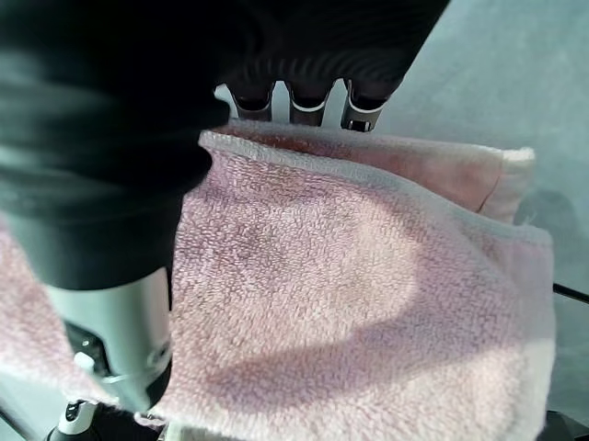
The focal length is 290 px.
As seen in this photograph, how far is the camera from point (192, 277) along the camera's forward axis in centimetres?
11.2

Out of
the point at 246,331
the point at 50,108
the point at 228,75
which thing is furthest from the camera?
the point at 246,331

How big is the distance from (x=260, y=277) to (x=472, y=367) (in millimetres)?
88

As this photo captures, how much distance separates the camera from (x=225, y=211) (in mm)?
123

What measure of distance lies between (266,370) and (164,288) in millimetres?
54

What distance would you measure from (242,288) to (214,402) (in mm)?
41

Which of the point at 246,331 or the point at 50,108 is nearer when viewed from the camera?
the point at 50,108

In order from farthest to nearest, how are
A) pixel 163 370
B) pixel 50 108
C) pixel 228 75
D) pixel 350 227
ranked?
pixel 350 227 → pixel 163 370 → pixel 228 75 → pixel 50 108

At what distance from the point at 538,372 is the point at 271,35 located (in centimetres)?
15.7

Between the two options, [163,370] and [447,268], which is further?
[447,268]

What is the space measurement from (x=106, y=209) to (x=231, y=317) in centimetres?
6.8

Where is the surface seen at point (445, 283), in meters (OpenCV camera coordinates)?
(0.069, 0.021, 0.122)

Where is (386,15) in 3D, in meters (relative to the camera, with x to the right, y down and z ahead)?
(0.025, -0.051, 0.068)

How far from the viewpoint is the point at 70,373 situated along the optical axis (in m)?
0.112

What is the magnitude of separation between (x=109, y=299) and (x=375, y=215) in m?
0.106

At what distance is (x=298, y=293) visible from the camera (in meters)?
0.119

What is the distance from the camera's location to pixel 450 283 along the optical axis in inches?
4.78

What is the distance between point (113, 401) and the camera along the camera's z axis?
0.100m

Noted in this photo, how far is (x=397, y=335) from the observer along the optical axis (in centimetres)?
11.4

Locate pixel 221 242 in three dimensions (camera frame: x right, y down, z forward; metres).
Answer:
(-0.024, 0.003, 0.120)

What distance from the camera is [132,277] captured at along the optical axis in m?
0.063

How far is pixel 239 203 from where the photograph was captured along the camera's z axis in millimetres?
125

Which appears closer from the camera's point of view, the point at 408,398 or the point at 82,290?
the point at 82,290
